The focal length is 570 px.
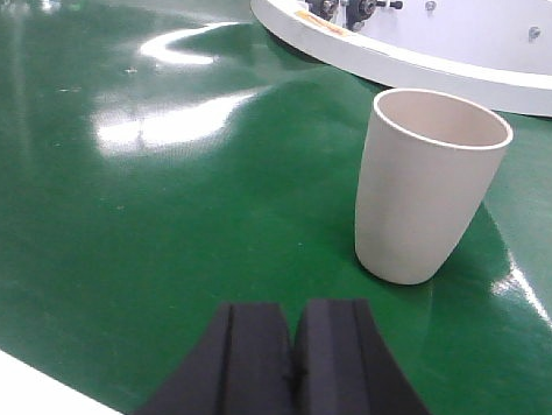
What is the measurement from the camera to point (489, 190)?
0.47m

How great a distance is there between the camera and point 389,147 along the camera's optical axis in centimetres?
30.3

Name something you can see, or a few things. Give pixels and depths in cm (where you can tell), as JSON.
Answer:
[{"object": "tapered cream plastic cup", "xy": [433, 183], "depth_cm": 29.6}, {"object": "dark green ring-shaped conveyor", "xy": [107, 212]}]

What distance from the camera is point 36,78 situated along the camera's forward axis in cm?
52.5

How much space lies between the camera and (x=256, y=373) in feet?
0.30

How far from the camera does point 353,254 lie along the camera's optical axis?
0.37 meters

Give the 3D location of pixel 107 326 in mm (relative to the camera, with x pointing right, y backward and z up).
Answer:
(-84, -294, -60)

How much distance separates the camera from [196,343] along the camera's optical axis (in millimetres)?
100

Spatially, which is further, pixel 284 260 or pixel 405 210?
pixel 284 260

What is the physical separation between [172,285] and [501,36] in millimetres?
985

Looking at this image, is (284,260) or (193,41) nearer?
(284,260)

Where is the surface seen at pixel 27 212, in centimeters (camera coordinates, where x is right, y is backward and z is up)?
(-15.3, -36.1, -0.3)

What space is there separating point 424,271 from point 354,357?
0.26 m

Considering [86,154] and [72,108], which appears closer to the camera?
[86,154]

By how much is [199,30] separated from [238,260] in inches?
17.42

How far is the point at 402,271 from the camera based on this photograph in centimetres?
34.3

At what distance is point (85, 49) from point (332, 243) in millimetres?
375

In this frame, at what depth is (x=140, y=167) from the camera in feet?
1.40
